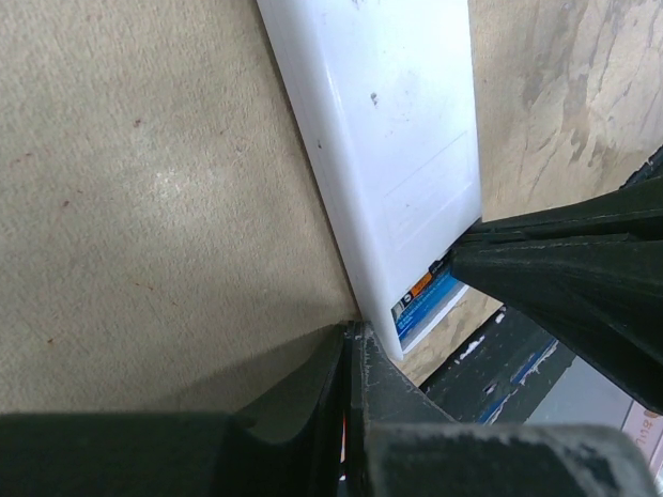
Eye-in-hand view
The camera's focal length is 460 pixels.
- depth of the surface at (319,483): 7 cm
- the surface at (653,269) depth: 10 cm
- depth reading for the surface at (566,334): 14 cm
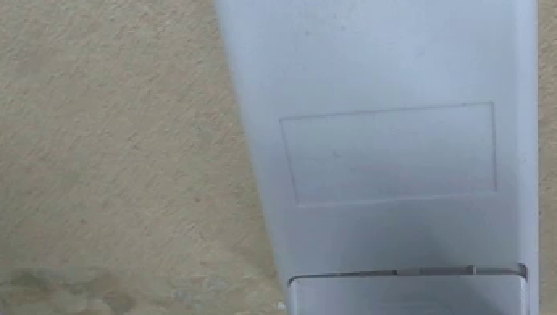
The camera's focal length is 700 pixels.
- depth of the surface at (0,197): 17 cm
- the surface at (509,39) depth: 11 cm
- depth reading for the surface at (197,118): 15 cm
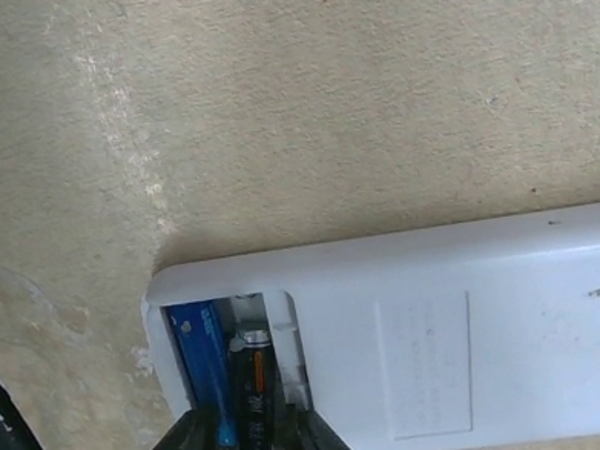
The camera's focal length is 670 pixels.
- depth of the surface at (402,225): 15 cm
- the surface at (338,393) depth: 14 cm
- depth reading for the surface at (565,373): 14 cm
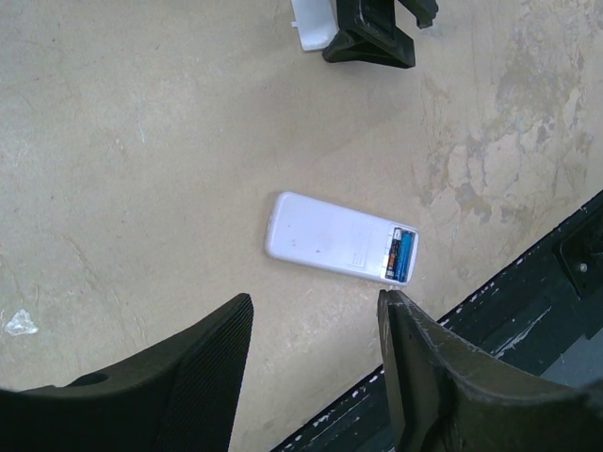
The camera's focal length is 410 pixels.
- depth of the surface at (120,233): 30 cm
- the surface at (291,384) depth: 33 cm
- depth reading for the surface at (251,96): 34 cm
